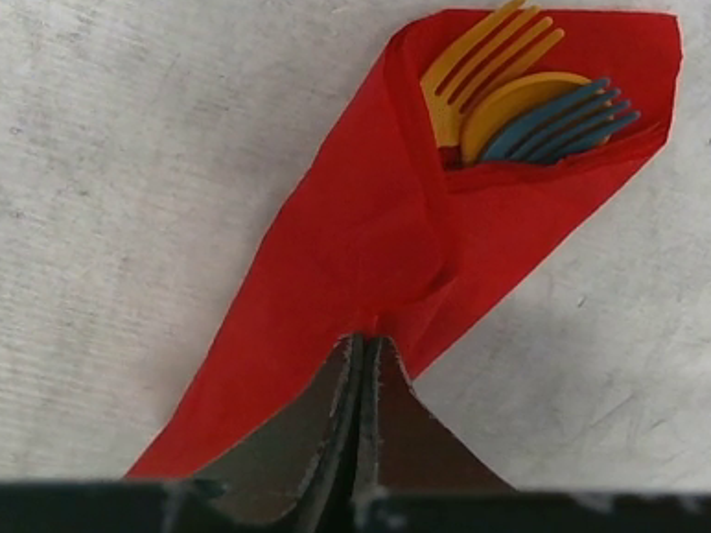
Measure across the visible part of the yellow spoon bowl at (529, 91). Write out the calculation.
Actual size ~ 3.6 cm
Opposite edges: (460, 143), (561, 72)
Size in pixels = sqrt((561 - 460)**2 + (143 - 72)**2) = 123 px
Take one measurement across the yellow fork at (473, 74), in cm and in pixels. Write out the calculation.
Actual size ~ 4.2 cm
Opposite edges: (432, 117), (537, 8)
Size in pixels = sqrt((537 - 432)**2 + (117 - 8)**2) = 151 px
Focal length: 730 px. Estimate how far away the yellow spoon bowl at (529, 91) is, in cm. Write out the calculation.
Depth = focal length * actual size / size in pixels = 730 * 3.6 / 123 = 21.4 cm
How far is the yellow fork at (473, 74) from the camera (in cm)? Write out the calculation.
Depth = focal length * actual size / size in pixels = 730 * 4.2 / 151 = 20.3 cm
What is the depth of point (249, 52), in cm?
19.8
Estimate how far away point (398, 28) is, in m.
0.202
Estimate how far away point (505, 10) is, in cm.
20.2
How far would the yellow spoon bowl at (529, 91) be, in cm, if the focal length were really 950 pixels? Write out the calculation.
Depth = focal length * actual size / size in pixels = 950 * 3.6 / 123 = 27.8 cm
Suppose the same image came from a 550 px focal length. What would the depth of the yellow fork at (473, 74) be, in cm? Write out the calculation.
Depth = focal length * actual size / size in pixels = 550 * 4.2 / 151 = 15.3 cm
